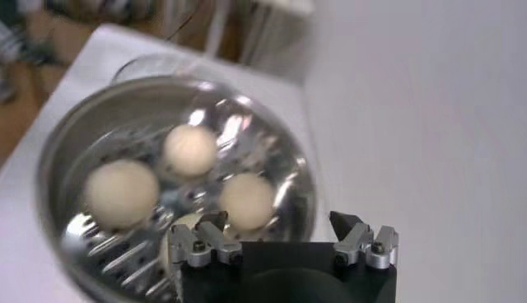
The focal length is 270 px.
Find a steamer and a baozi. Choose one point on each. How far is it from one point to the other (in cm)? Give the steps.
Steamer: at (65, 140), depth ≈ 27.9 cm
Baozi: at (122, 191), depth ≈ 28.0 cm
Difference across the image ≈ 8.0 cm
Depth difference = 28.0 − 27.9 = 0.1 cm
Total distance = √(difference across the image² + depth difference²) = √(8.0² + 0.1²) = 8.0 cm
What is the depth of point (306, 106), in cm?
83.9
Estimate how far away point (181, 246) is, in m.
0.152
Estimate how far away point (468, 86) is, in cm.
36.7
